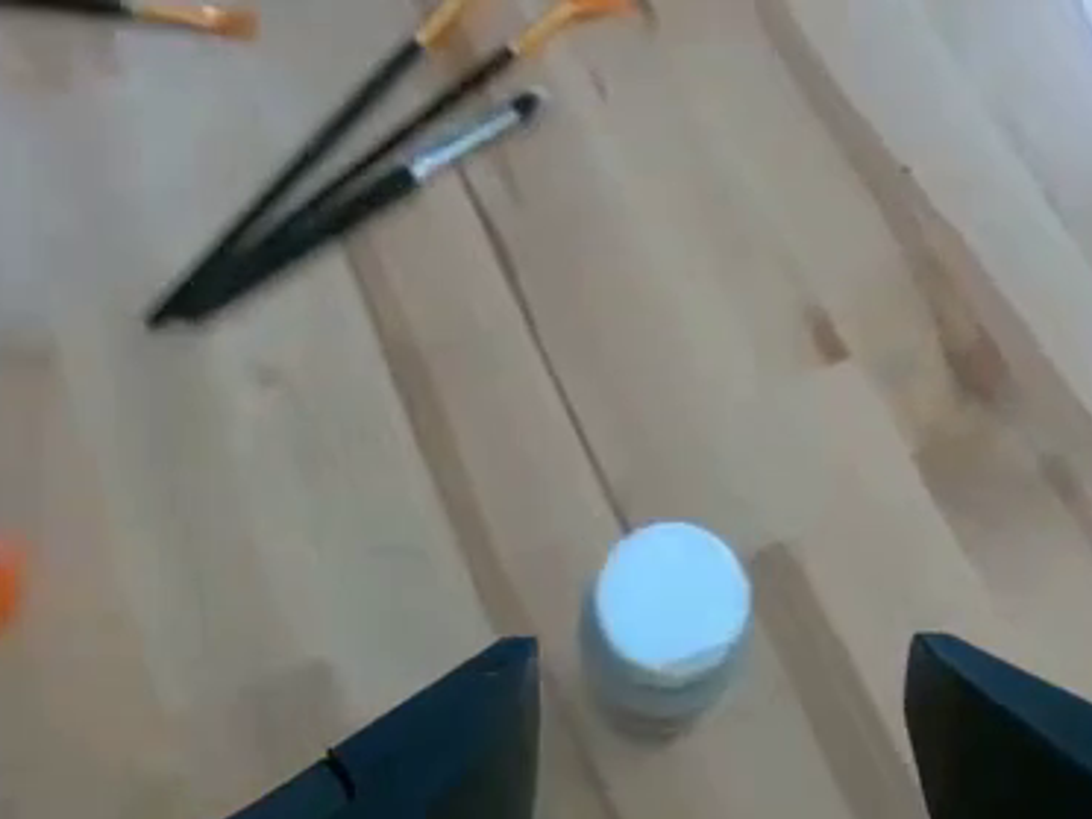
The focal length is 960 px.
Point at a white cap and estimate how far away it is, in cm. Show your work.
Location: (670, 585)
Edges: (636, 532), (707, 673)
Span in the image = √((707 − 636)² + (673 − 532)²) = 158 px
Physical span ≈ 2.8 cm
Depth = focal length × physical span / span in the image = 960 × 2.8 / 158 = 17.0 cm
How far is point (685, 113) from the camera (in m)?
0.320
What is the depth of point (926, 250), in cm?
30.7
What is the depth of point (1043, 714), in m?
0.084
